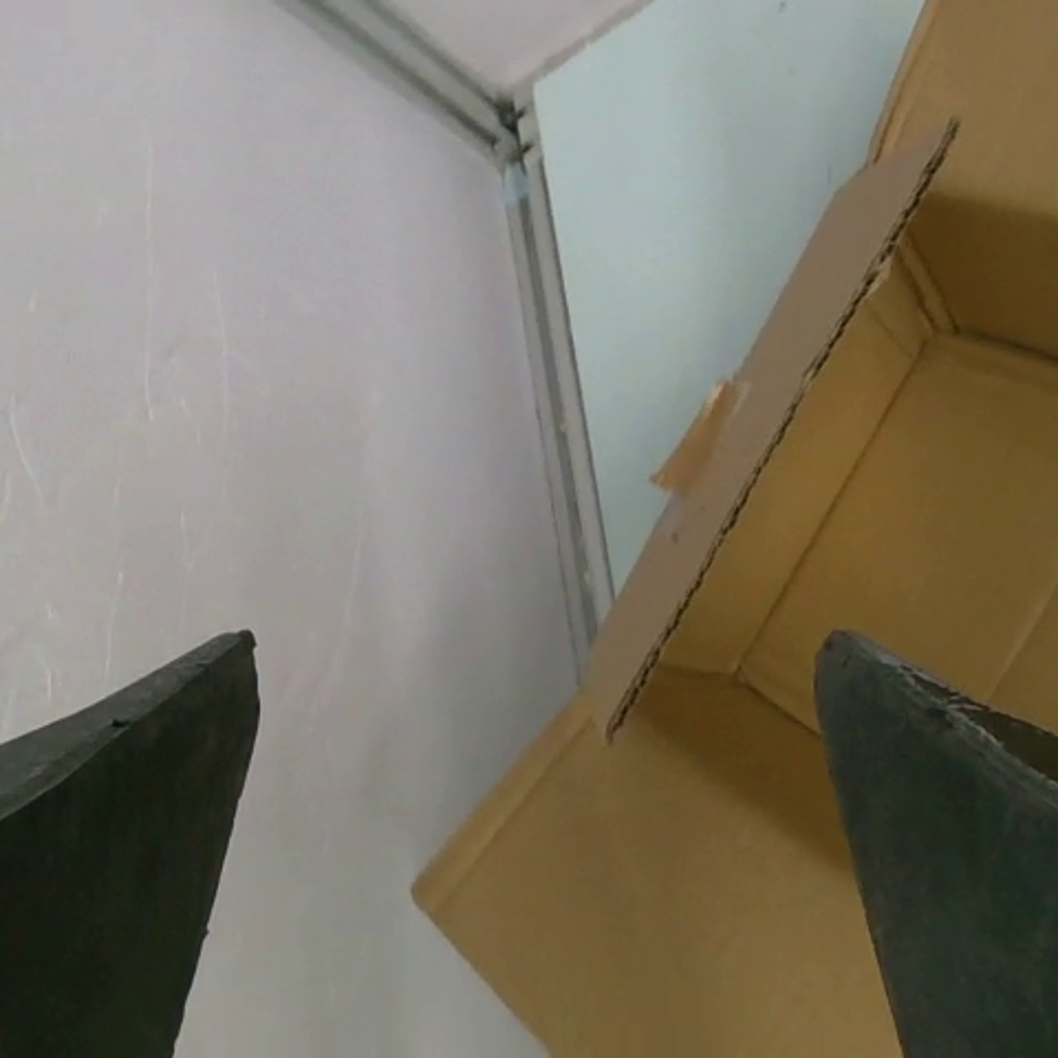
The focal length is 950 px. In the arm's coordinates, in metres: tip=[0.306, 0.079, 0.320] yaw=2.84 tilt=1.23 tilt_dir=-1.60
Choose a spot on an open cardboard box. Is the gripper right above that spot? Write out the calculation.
Open cardboard box: at (1015, 508)
Where the gripper would land: (1008, 731)
Offset right in the picture ≈ 0.015 m
Offset up in the picture ≈ 0.090 m
Picture right, in the arm's axes = (cos(yaw), sin(yaw)) = (cos(2.84), sin(2.84)) = (-0.955, 0.297)
Picture up, in the arm's axes = (-sin(yaw), cos(yaw)) = (-0.297, -0.955)
Move = offset right · picture right + offset up · picture up = 0.015 · (-0.955, 0.297) + 0.090 · (-0.297, -0.955) = (-0.041, -0.081) m
New position = tip + move = (0.306, 0.079) + (-0.041, -0.081) = (0.265, -0.002) m
Length of the move = √((-0.041)² + (-0.081)²) = 0.091 m
Lined up (within 0.02 m)? 0.091 ≥ 0.02, so no
